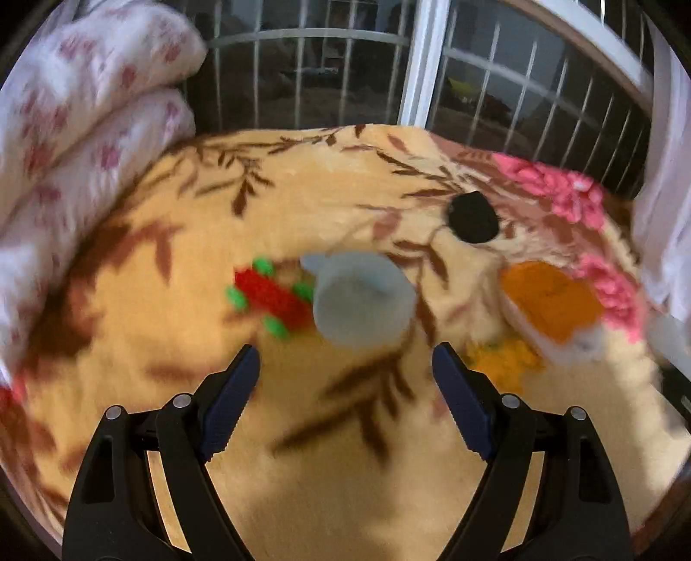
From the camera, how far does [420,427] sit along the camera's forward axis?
148 mm

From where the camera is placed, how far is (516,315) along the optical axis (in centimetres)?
18.6

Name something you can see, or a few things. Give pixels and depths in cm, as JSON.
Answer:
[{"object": "translucent plastic cup", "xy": [363, 298], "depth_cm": 16.1}, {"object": "yellow scrap", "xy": [505, 363], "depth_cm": 16.5}, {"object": "flowered blanket", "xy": [346, 453], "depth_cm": 13.2}]

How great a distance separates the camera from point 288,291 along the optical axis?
182mm

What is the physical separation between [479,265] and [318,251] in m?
0.16

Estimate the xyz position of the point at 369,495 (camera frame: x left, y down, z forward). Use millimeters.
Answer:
(-12, 118, 111)

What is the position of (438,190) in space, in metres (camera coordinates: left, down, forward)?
(-0.127, -0.127, 0.342)

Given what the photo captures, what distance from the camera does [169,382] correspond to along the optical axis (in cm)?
14.3

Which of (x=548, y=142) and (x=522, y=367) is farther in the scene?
(x=548, y=142)

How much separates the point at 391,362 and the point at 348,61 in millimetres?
611

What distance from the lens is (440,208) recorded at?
31.2cm

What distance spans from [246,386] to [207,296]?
0.406 ft

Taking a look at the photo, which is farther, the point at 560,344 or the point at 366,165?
the point at 366,165

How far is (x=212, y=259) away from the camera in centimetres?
21.2

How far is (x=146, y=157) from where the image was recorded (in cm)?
27.7

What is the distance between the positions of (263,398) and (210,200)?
22.1cm

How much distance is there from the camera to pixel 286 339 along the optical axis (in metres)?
0.18

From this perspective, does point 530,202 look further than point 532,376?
Yes
